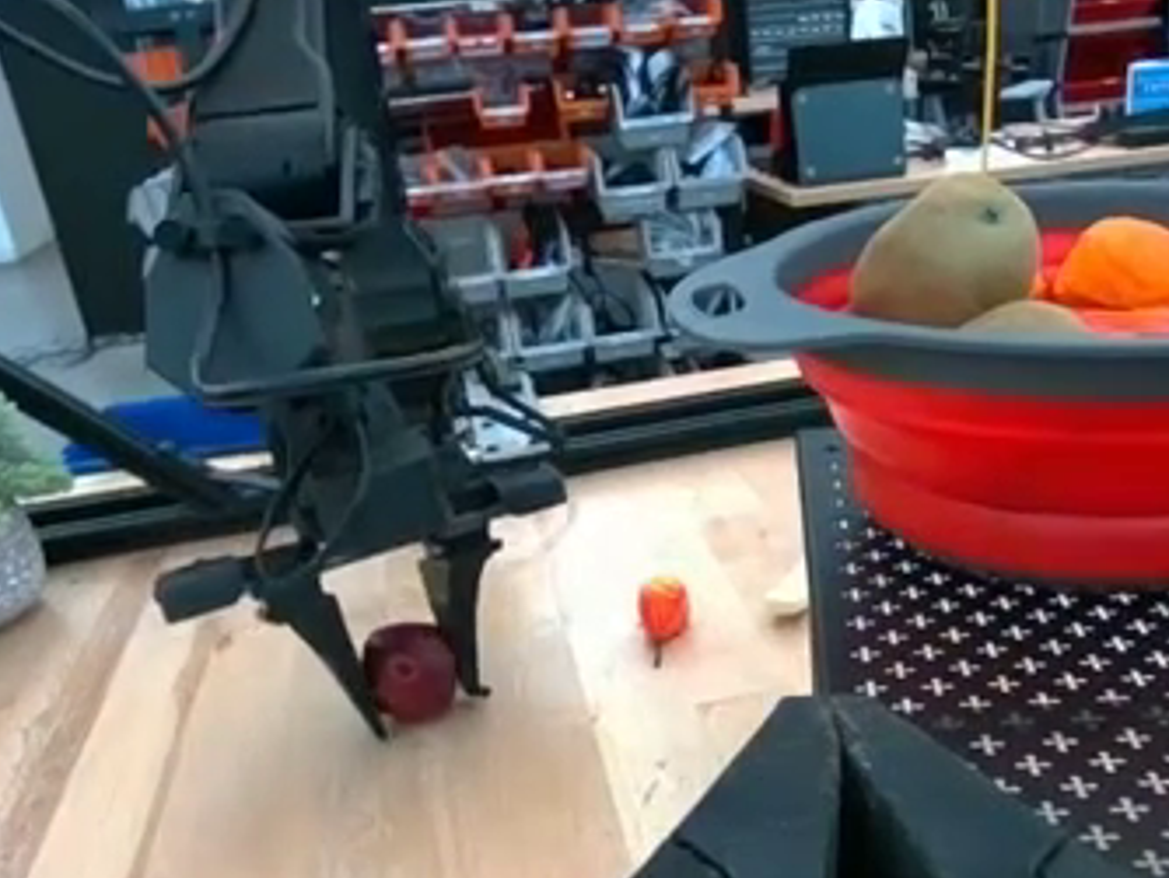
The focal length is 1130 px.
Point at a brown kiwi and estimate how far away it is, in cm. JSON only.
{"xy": [950, 250], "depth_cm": 32.4}
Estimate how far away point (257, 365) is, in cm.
41.9
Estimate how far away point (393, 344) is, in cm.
44.7
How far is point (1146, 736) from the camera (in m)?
0.25
